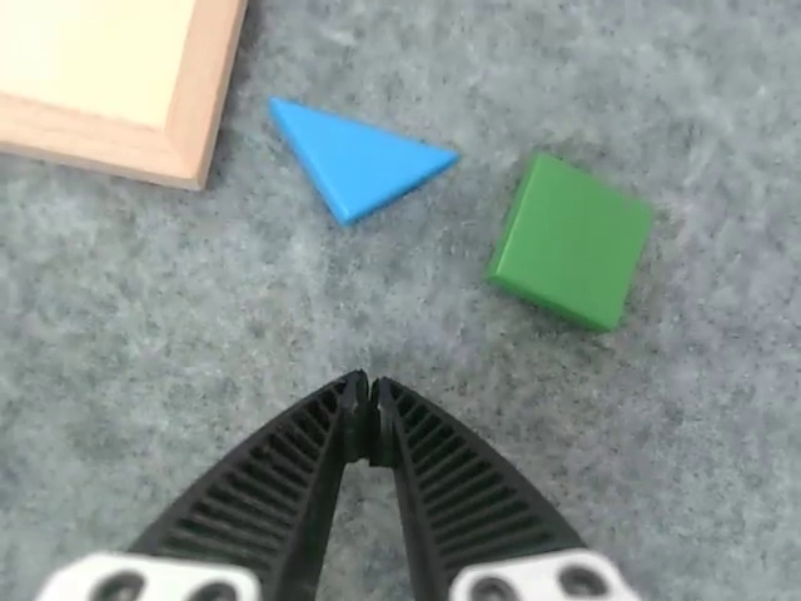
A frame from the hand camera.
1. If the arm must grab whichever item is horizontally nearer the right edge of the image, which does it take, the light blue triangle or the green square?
the green square
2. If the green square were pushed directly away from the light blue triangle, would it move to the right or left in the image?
right
